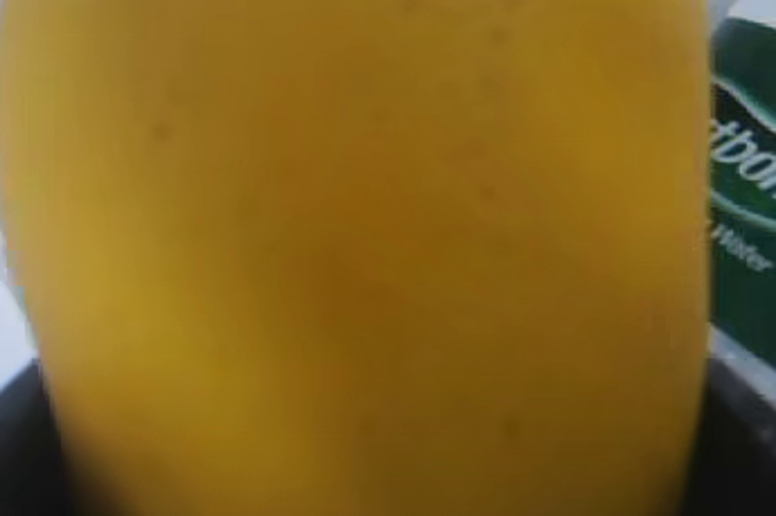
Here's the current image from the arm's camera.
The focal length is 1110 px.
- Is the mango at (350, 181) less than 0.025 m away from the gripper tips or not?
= no
